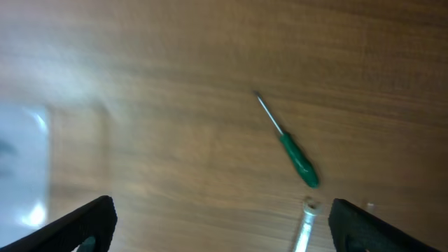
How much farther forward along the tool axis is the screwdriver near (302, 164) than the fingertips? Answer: About 15.5 cm
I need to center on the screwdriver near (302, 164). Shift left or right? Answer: Right
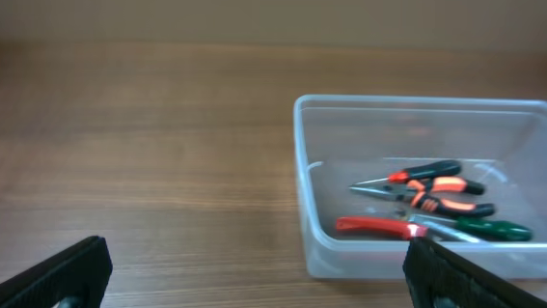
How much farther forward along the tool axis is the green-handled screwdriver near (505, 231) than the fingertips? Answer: About 19.0 cm
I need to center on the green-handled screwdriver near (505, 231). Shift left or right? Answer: Right
